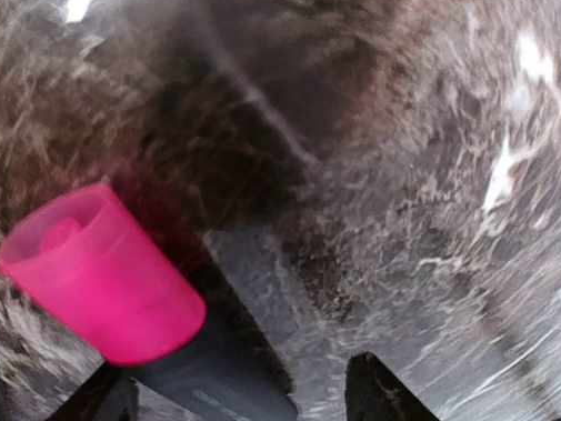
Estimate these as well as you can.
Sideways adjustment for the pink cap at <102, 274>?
left 0.023 m
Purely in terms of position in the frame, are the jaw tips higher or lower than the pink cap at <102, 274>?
lower
